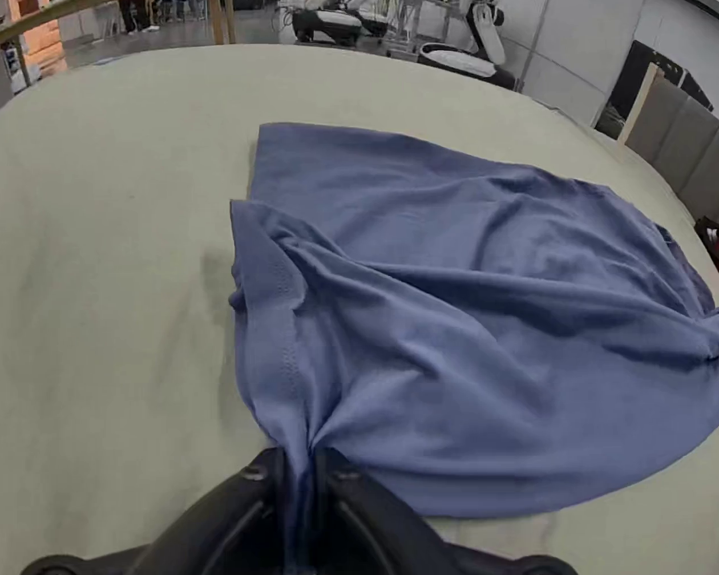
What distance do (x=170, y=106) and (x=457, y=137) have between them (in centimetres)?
37.8

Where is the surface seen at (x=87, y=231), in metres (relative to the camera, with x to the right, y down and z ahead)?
(-0.201, -0.047, 0.182)

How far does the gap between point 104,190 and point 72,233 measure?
5.5 centimetres

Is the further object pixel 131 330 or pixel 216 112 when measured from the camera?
pixel 216 112

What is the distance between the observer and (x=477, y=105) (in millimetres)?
546

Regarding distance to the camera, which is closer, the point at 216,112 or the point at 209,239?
the point at 209,239

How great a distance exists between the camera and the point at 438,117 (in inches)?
16.95

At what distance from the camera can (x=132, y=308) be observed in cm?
15.7

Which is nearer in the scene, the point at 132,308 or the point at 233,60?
the point at 132,308

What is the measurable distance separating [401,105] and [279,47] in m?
0.48

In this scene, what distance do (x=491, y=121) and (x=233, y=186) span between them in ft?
1.53

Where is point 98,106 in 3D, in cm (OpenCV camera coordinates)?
(-38.6, -30.0, 34.2)

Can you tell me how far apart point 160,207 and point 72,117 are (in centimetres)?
36.0

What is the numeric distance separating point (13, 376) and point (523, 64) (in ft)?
12.62

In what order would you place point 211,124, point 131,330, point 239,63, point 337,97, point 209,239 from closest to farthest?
point 131,330 < point 209,239 < point 211,124 < point 337,97 < point 239,63

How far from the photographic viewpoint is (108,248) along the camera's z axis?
177mm

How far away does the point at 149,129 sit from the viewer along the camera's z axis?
290 millimetres

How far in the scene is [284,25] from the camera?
9.031ft

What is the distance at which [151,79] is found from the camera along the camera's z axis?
16.80 inches

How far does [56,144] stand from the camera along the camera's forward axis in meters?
0.26

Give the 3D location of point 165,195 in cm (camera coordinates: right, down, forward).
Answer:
(-14.9, -7.6, 21.7)

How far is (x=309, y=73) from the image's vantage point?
0.49 meters

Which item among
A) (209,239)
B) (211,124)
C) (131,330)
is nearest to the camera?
(131,330)
